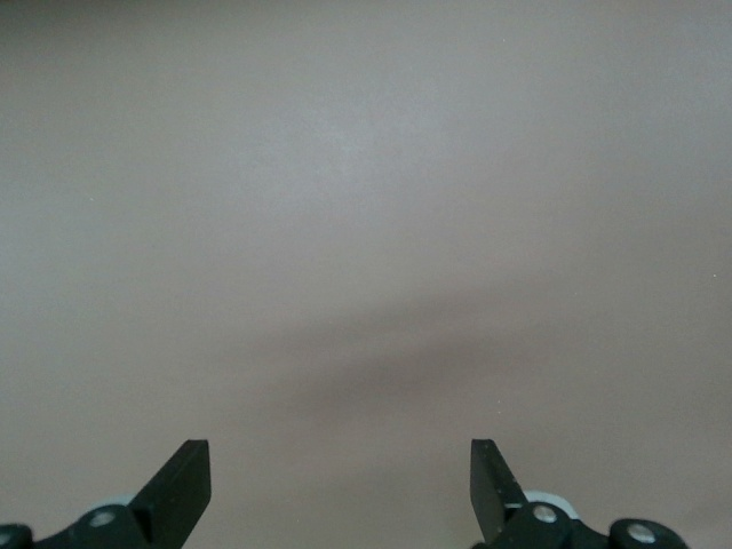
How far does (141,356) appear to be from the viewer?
0.61 meters

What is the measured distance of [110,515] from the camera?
10.4 centimetres

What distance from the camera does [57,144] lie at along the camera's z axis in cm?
57.2

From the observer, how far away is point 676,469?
635mm

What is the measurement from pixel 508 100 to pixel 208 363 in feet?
1.75

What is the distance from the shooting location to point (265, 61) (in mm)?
558

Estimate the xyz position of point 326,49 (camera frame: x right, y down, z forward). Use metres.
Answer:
(-0.054, -0.290, 0.556)

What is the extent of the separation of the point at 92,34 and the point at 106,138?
0.415ft

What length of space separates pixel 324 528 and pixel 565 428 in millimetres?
380

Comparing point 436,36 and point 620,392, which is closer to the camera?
point 436,36

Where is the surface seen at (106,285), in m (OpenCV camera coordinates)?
(-0.357, 0.008, 0.599)

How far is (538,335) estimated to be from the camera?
0.61 meters

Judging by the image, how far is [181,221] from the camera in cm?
58.7

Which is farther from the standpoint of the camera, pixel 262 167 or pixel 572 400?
pixel 572 400

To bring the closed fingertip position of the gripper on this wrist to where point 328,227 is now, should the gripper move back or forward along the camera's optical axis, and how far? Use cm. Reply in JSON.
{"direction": "forward", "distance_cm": 42.3}

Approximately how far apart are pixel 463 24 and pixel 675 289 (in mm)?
451

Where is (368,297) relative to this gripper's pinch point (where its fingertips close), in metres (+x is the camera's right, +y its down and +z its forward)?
(0.009, -0.037, 0.436)

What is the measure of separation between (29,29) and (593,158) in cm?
73.3

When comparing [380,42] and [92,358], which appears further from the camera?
[92,358]

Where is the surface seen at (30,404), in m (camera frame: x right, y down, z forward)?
(-0.480, 0.177, 0.622)

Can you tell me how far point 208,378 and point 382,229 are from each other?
1.043 feet

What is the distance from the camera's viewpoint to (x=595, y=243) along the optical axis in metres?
0.59

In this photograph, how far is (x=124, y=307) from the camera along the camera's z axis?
0.60 meters

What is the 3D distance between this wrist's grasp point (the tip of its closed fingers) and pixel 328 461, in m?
0.51

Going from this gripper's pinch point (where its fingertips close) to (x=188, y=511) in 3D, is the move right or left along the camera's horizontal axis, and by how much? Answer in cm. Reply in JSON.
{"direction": "left", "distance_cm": 4.5}
